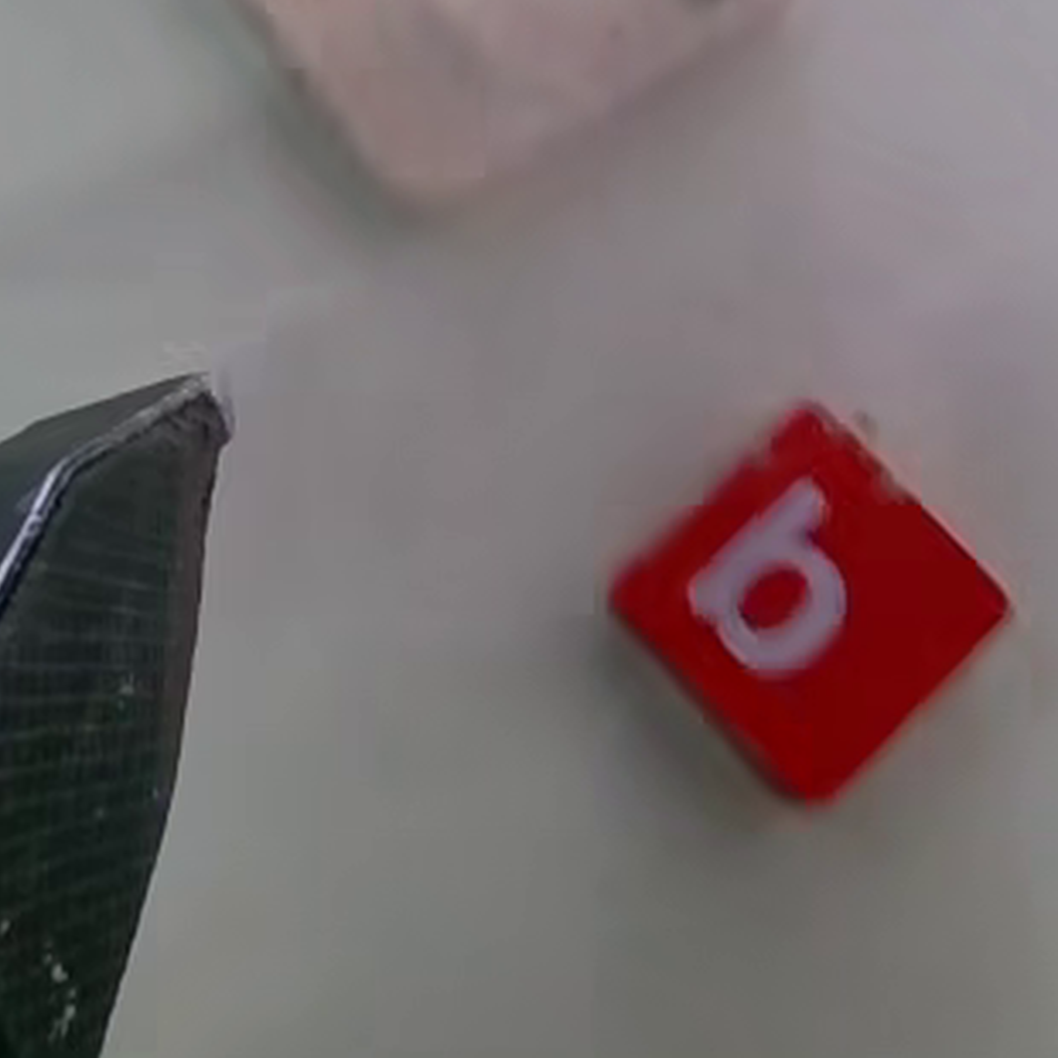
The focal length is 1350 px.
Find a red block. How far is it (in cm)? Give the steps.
Pixel: (810, 598)
Edges: (708, 501), (912, 712)
Size in the image = sqrt((912 - 708)**2 + (712 - 501)**2) = 293 px
True size ~ 3.0 cm
Depth = focal length * true size / size in the image = 1350 * 3.0 / 293 = 13.8 cm
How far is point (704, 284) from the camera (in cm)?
16.6
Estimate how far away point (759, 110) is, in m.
0.175
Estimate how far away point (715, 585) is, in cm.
14.1
